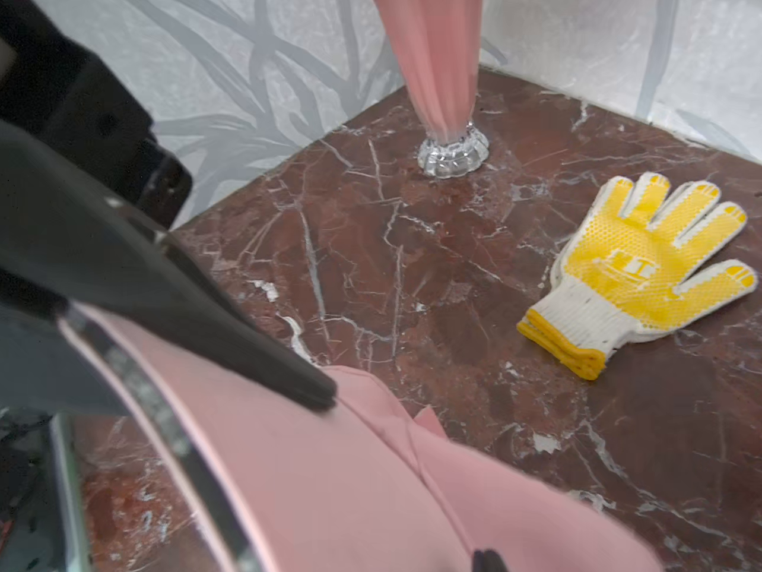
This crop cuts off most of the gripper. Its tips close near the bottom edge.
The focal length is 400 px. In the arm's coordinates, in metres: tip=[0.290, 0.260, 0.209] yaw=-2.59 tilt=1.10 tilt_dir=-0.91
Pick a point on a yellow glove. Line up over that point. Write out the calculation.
Yellow glove: pixel (629, 291)
Going straight down, the gripper lands at: (435, 565)
Offset right in the picture: about 0.134 m
Offset up in the picture: about 0.219 m
Picture right, in the arm's axes = (cos(yaw), sin(yaw)) = (cos(-2.59), sin(-2.59)) = (-0.852, -0.524)
Picture up, in the arm's axes = (-sin(yaw), cos(yaw)) = (0.524, -0.852)
Move = offset right * picture right + offset up * picture up = 0.134 * (-0.852, -0.524) + 0.219 * (0.524, -0.852) = (0.001, -0.257) m
Goal = tip + move = (0.290, 0.260) + (0.001, -0.257) = (0.291, 0.003) m
Length of the move = sqrt(0.001^2 + (-0.257)^2) = 0.257 m
Lined up already (within 0.02 m)? 0.257 >= 0.02, so no
